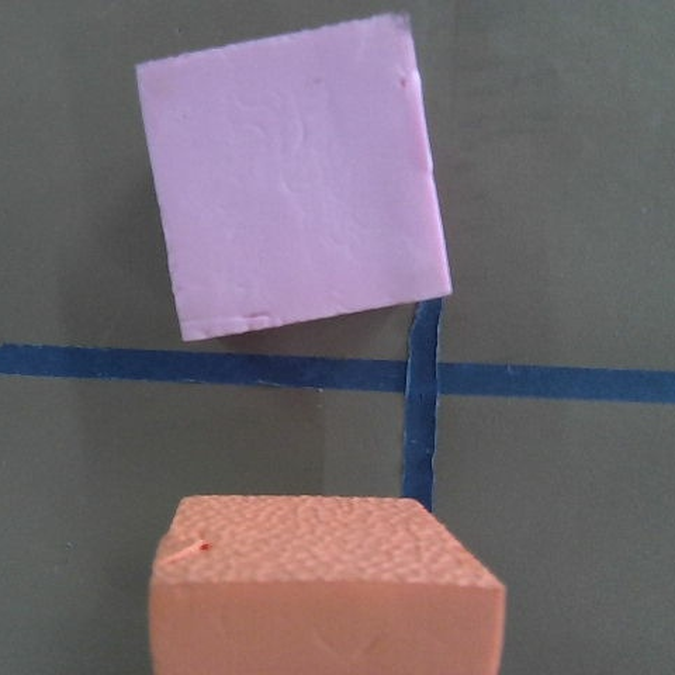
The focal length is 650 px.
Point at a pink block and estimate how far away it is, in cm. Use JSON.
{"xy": [291, 175], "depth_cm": 12.7}
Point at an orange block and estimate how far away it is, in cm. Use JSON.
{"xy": [329, 592], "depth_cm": 8.9}
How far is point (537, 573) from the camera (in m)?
0.179
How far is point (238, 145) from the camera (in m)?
0.127
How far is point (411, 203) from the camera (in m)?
0.126
